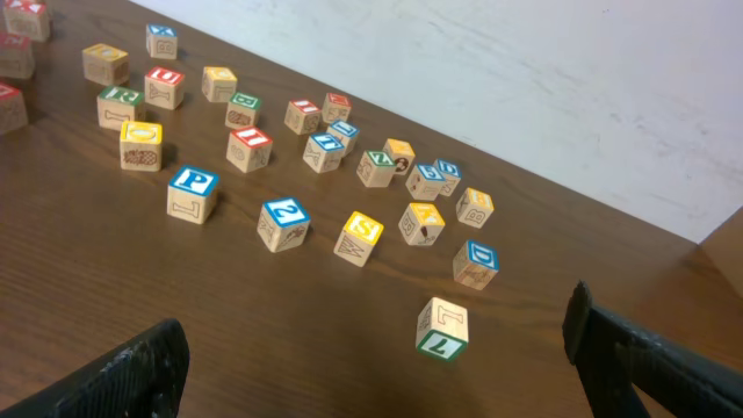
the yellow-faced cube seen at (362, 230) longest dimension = 4.1 cm.
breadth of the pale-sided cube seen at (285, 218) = 4.4 cm.
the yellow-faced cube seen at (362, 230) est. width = 2.8 cm.
